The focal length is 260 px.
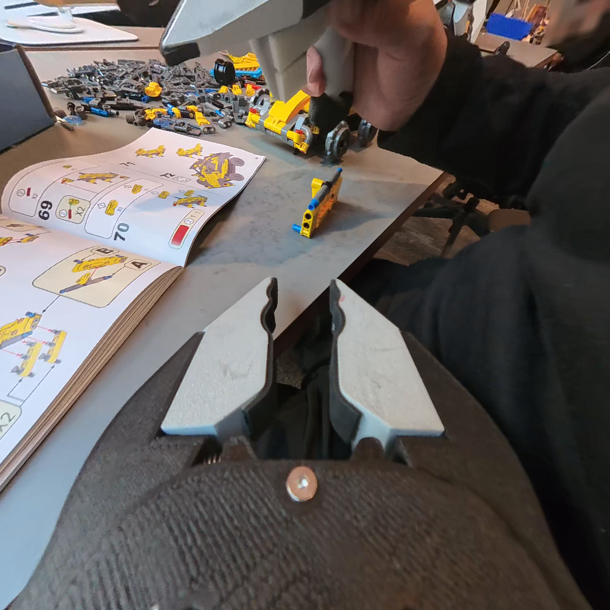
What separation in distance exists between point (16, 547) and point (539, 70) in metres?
0.39

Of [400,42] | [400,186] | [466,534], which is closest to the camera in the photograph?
[466,534]

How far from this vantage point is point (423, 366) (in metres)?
0.08

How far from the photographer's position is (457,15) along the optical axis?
580 millimetres

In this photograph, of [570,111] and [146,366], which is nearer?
[146,366]

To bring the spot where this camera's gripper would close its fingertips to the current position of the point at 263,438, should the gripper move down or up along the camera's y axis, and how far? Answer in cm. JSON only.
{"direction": "down", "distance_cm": 8.0}

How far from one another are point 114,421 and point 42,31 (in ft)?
2.36

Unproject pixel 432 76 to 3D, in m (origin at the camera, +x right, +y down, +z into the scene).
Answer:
(0.090, -0.161, 0.180)

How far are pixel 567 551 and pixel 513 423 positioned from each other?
0.132 feet

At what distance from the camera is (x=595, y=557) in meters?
0.08

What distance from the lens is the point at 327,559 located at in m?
0.04

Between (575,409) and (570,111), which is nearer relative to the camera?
(575,409)

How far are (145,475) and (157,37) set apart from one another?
831 mm

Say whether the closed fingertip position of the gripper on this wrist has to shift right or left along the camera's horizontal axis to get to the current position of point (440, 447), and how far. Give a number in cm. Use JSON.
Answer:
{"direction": "right", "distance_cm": 3.2}

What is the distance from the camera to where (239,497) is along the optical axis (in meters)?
0.05

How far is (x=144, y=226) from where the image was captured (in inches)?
6.67

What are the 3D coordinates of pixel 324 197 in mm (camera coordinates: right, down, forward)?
(16, -85, 203)

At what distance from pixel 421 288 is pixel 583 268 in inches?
6.72

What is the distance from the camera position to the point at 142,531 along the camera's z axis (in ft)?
0.14

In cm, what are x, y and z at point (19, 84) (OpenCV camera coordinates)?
(-24.2, -18.6, 21.7)

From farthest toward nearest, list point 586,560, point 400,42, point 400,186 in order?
point 400,186, point 400,42, point 586,560

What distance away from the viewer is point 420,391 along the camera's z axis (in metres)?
0.07

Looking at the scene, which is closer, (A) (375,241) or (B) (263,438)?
(B) (263,438)

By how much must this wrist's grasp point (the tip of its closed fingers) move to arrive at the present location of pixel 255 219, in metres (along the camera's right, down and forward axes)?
(-0.041, -0.056, 0.061)

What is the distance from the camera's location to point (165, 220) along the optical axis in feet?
0.57

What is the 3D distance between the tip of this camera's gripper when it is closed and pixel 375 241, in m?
0.10

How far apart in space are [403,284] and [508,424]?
0.20 m
